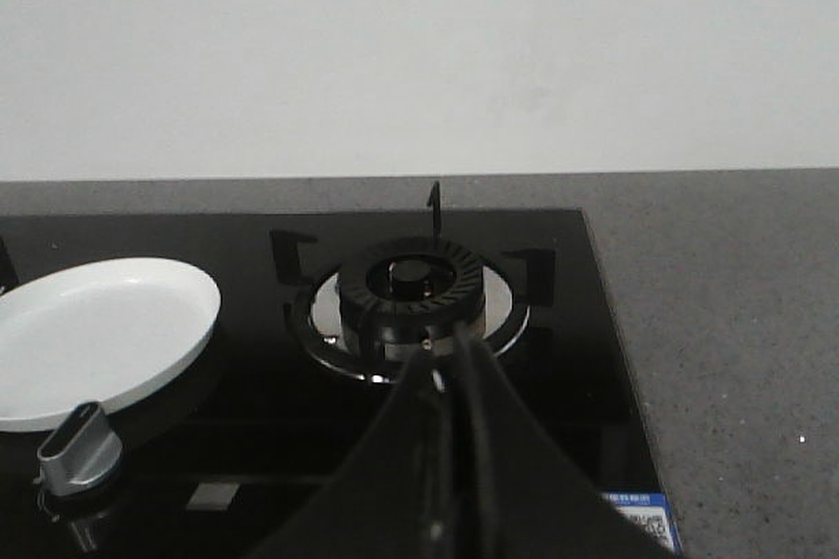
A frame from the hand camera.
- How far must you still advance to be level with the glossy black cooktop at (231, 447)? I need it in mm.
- Approximately 228 millimetres
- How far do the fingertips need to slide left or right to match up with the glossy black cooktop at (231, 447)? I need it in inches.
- 4.9 inches to the left
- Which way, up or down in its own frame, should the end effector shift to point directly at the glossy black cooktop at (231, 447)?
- Down
